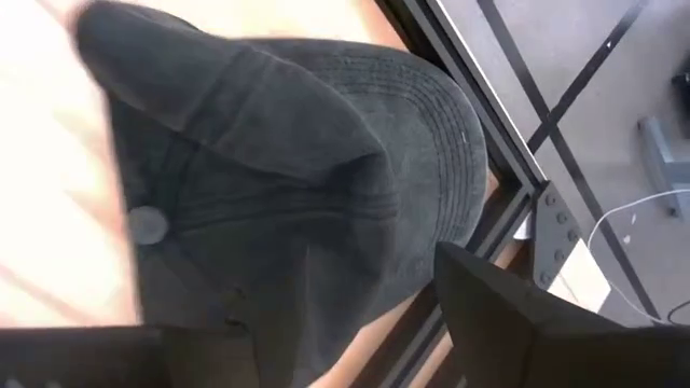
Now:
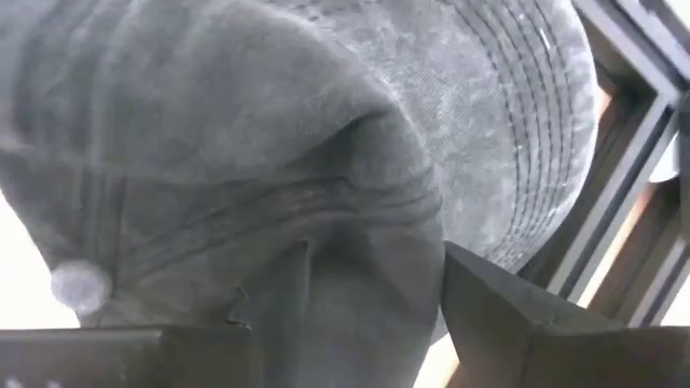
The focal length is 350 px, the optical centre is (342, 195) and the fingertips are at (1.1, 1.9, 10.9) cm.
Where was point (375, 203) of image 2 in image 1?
[359, 205]
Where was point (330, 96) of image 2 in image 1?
[355, 139]
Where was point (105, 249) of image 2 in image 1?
[169, 204]
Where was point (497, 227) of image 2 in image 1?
[423, 243]
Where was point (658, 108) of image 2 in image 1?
[521, 194]
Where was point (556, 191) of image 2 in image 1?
[458, 229]
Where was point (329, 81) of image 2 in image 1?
[356, 132]
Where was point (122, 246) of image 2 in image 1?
[179, 204]
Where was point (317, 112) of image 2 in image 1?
[347, 146]
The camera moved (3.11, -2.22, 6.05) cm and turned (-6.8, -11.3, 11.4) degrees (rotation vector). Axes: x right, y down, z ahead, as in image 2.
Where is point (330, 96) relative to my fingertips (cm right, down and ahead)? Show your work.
Same point in image 1: (355, 139)
Lens distortion: small
Without the rotation = (355, 139) rotated by (6.8, 11.3, -11.4) degrees = (410, 85)
Shift in x = 410 - 330 = 80 px
Pixels from centre = 410 - 342 = 68 px
Depth = (focal length × move right - pixels from centre × move ahead) / shift = (350 × 3.11 - 68 × 6.05) / 80 = (1088.5 - 411.4) / 80 = 677.1 / 80 = 8.5 cm
Right of the camera = (x - centre x) × depth / focal length = (330 - 342) × 8.5 / 350 = -0.3 cm
Down from the camera = (y - centre y) × depth / focal length = (96 - 195) × 8.5 / 350 = -2.4 cm
From the fingertips = (right, down, depth) - fingertips = (-0.3, -2.4, 8.5) - (1.1, 1.9, 10.9) = (-1.4, -4.3, -2.4) cm
Between the fingers? no
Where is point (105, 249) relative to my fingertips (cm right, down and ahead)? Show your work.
Same point in image 1: (169, 204)
Lens distortion: small
Without the rotation = (169, 204) rotated by (6.8, 11.3, -11.4) degrees = (249, 188)
Shift in x = 249 - 105 = 144 px
Pixels from centre = 249 - 342 = -93 px
Depth = (focal length × move right - pixels from centre × move ahead) / shift = (350 × 3.11 - (-93) × 6.05) / 144 = (1088.5 - (-562.65)) / 144 = 1651.15 / 144 = 11.5 cm
Right of the camera = (x - centre x) × depth / focal length = (105 - 342) × 11.5 / 350 = -7.8 cm
Down from the camera = (y - centre y) × depth / focal length = (249 - 195) × 11.5 / 350 = 1.8 cm
From the fingertips = (right, down, depth) - fingertips = (-7.8, 1.8, 11.5) - (1.1, 1.9, 10.9) = (-8.9, -0.1, 0.6) cm
Between the fingers? no
